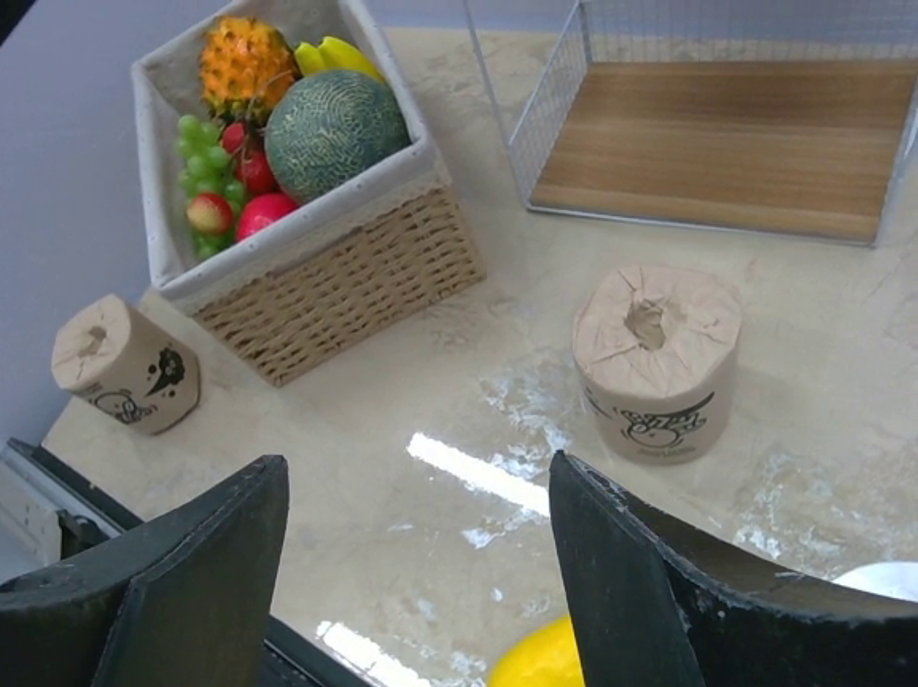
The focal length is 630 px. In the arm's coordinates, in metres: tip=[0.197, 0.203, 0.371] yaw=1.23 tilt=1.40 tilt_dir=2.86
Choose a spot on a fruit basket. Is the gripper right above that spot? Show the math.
Fruit basket: pixel (382, 247)
Spot straight below the gripper: (604, 648)
Offset right in the image ~ -0.127 m
Offset up in the image ~ 0.314 m
Image right, in the arm's axes = (cos(yaw), sin(yaw)) = (cos(1.23), sin(1.23)) = (0.334, 0.942)
Image up, in the arm's axes = (-sin(yaw), cos(yaw)) = (-0.942, 0.334)
Move = offset right * image right + offset up * image up = -0.127 * (0.334, 0.942) + 0.314 * (-0.942, 0.334) = (-0.338, -0.015) m
New position = tip + move = (0.197, 0.203) + (-0.338, -0.015) = (-0.141, 0.188) m
Length of the move = sqrt((-0.338)**2 + (-0.015)**2) = 0.338 m
Lined up (within 0.02 m)? 0.338 >= 0.02, so no
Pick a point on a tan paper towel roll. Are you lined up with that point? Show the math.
Tan paper towel roll: pixel (657, 329)
Spot straight below the gripper: (604, 648)
Offset right in the image ~ 0.074 m
Offset up in the image ~ 0.176 m
Image right, in the arm's axes = (cos(yaw), sin(yaw)) = (cos(1.23), sin(1.23)) = (0.334, 0.942)
Image up, in the arm's axes = (-sin(yaw), cos(yaw)) = (-0.942, 0.334)
Move = offset right * image right + offset up * image up = 0.074 * (0.334, 0.942) + 0.176 * (-0.942, 0.334) = (-0.141, 0.128) m
New position = tip + move = (0.197, 0.203) + (-0.141, 0.128) = (0.056, 0.331) m
Length of the move = sqrt((-0.141)**2 + 0.128**2) = 0.190 m
Lined up (within 0.02 m)? 0.190 >= 0.02, so no
